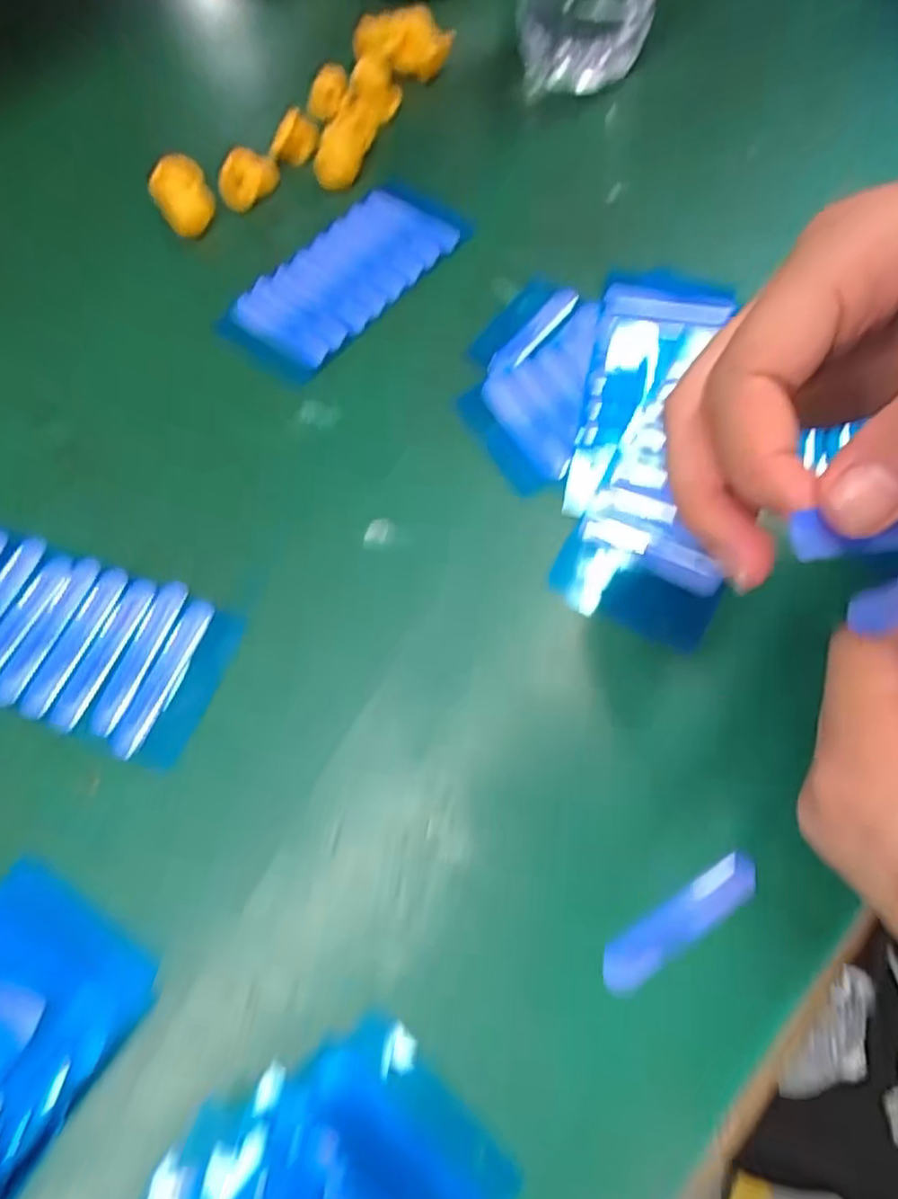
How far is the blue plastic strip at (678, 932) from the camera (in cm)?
19.7
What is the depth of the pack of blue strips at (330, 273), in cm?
29.9
